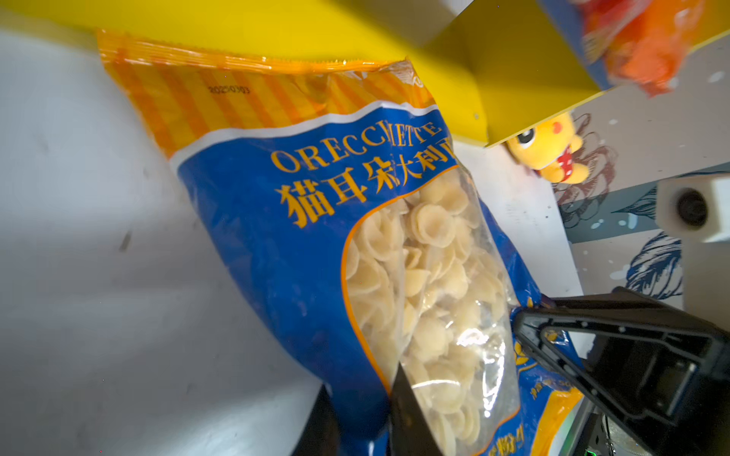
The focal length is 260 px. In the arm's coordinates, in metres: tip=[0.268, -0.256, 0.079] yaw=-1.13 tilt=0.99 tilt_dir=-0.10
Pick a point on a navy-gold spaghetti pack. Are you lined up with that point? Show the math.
Navy-gold spaghetti pack: pixel (323, 176)
Spot straight below the gripper: (361, 370)
Error right in the image ≈ -0.017 m
Error up in the image ≈ 0.072 m
Image right, in the arm's axes = (cos(yaw), sin(yaw)) = (cos(-1.13), sin(-1.13)) = (0.427, -0.904)
Image up, in the arm's axes = (-sin(yaw), cos(yaw)) = (0.904, 0.427)
Move = error right × image right + error up × image up = -0.017 × (0.427, -0.904) + 0.072 × (0.904, 0.427) = (0.058, 0.046) m
Goal = tip + move = (0.268, -0.256) + (0.058, 0.046) = (0.326, -0.210) m
Length of the move = √(0.058² + 0.046²) = 0.074 m
Lined up (within 0.02 m)? 0.074 ≥ 0.02, so no
